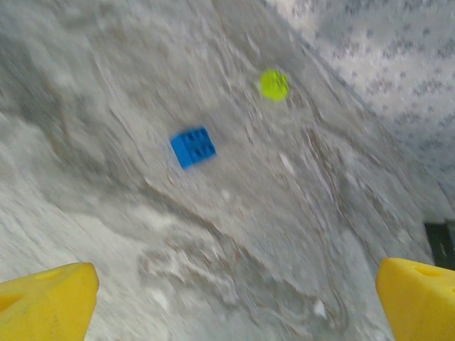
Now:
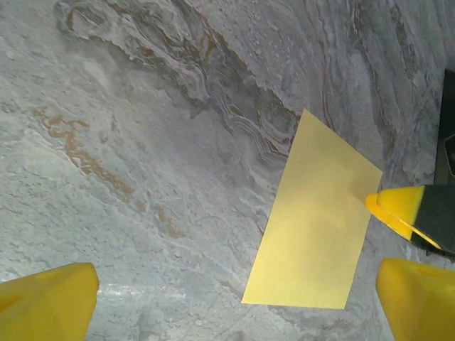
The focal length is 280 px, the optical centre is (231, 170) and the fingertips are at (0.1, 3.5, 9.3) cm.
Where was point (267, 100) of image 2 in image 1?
[283, 289]
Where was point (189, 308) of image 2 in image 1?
out of view
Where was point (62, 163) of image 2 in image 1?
out of view
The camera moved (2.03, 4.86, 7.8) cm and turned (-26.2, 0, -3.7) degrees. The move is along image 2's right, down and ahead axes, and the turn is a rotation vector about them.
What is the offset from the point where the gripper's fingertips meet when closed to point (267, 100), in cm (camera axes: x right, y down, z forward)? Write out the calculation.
Same point in image 1: (283, 289)
Lens distortion: small
Without the rotation = (283, 289) rotated by (26.2, 0, 3.7) degrees = (276, 157)
Parallax in y = 157 − 100 = 57 px
Pixels from centre = 157 − 170 = -13 px
Depth = (focal length × move down − pixels from centre × move ahead) ÷ parallax = (280 × 4.86 − (-13) × 7.8) ÷ 57 = (1360.8 − (-101.4)) ÷ 57 = 1462.2 ÷ 57 = 25.7 cm
Right of the camera = (x − centre x) × depth ÷ focal length = (267 − 231) × 25.7 ÷ 280 = 3.3 cm
Down from the camera = (y − centre y) × depth ÷ focal length = (100 − 170) × 25.7 ÷ 280 = -6.4 cm
Offset = (right, down, depth) − fingertips = (3.3, -6.4, 25.7) − (0.1, 3.5, 9.3) = (3.2, -9.9, 16.4) cm
Is that point where the fingertips would close? no
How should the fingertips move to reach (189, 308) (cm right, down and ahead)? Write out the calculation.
Same point in image 1: out of view, so can't triangulate
Depth by eye ≈ 22.2 cm
Right of the camera = (x − centre x) × depth ÷ focal length = (189 − 231) × 22.2 ÷ 280 = -3.3 cm
Down from the camera = (y − centre y) × depth ÷ focal length = (308 − 170) × 22.2 ÷ 280 = 10.9 cm
Offset = (right, down, depth) − fingertips = (-3.3, 10.9, 22.2) − (0.1, 3.5, 9.3) = (-3.4, 7.4, 12.9) cm
Is that point where the fingertips would close? no
